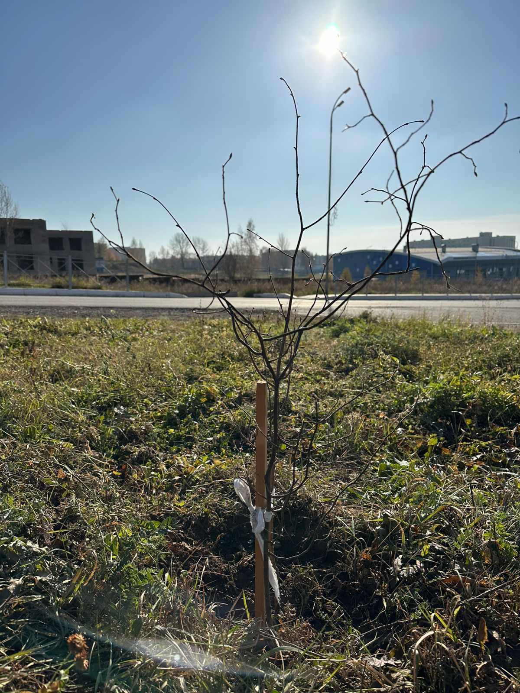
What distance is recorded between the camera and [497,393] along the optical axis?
395 cm

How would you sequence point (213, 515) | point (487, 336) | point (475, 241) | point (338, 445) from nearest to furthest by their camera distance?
point (213, 515), point (338, 445), point (487, 336), point (475, 241)

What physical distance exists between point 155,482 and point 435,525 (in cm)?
168

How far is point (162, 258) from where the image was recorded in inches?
2790

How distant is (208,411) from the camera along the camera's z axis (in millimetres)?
4031

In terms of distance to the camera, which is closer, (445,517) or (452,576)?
(452,576)

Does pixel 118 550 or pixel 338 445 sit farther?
pixel 338 445

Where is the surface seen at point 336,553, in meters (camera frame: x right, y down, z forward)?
(0.41, 1.11, 2.47)

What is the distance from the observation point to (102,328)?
712 cm

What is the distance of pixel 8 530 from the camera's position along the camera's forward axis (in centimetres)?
219

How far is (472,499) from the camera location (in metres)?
2.62

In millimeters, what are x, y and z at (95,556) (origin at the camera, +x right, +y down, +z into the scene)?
(-740, 947, 2070)

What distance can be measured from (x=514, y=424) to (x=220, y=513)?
258 cm

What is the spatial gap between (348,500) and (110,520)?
1.35 m

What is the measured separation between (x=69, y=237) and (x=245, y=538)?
143ft

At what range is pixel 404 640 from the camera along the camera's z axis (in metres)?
1.87

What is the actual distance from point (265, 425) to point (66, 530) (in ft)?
4.05

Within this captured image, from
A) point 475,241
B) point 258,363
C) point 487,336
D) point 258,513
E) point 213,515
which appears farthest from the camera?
point 475,241

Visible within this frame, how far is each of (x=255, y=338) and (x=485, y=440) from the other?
3.44m

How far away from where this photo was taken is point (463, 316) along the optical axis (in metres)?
11.4

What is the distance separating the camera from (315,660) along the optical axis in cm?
174

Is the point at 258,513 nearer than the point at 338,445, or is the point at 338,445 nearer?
the point at 258,513

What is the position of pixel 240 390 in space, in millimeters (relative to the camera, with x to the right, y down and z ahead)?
(-183, 416, 4355)
